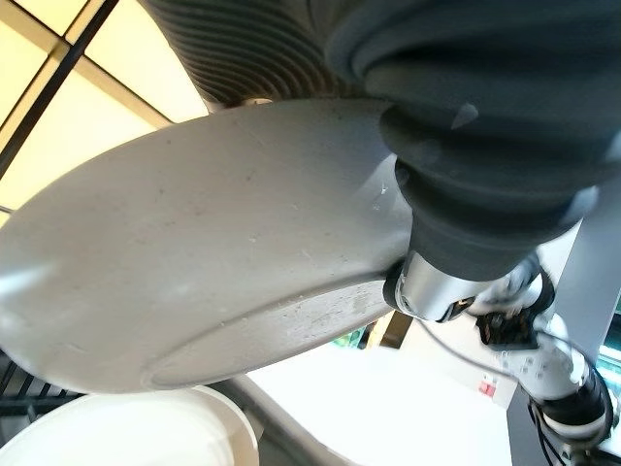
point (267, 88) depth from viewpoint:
81 mm
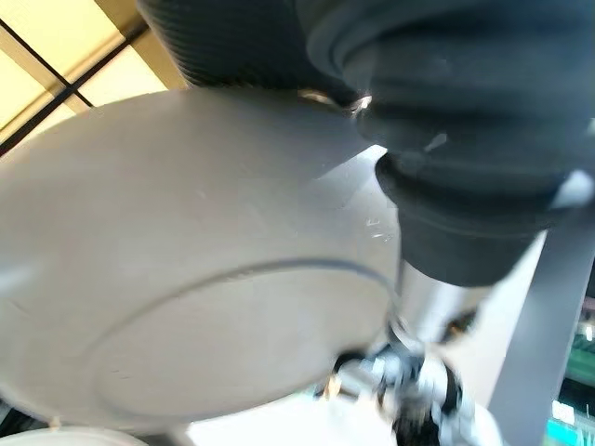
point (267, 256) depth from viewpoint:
97 mm
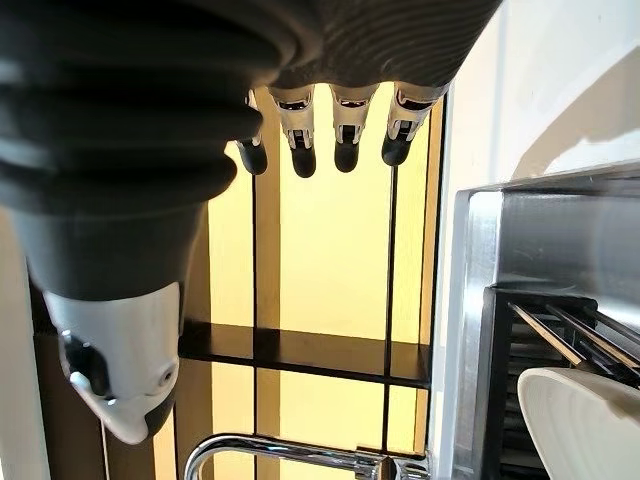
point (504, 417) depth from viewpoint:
360 mm
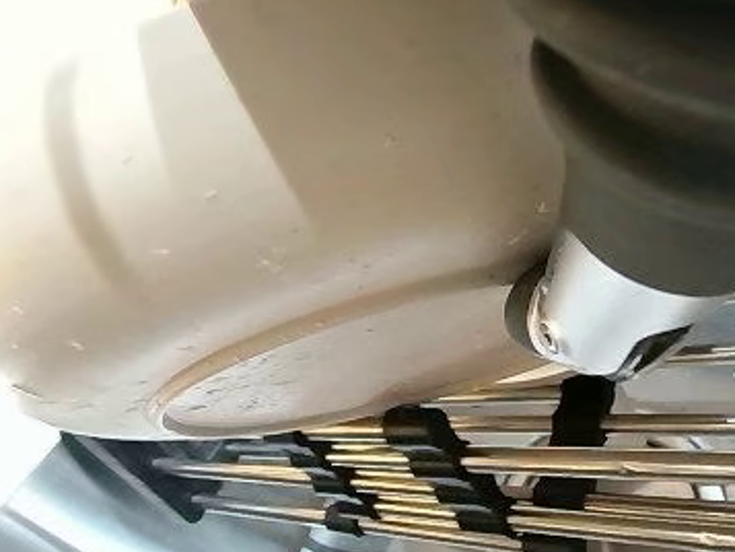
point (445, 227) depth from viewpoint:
93 mm
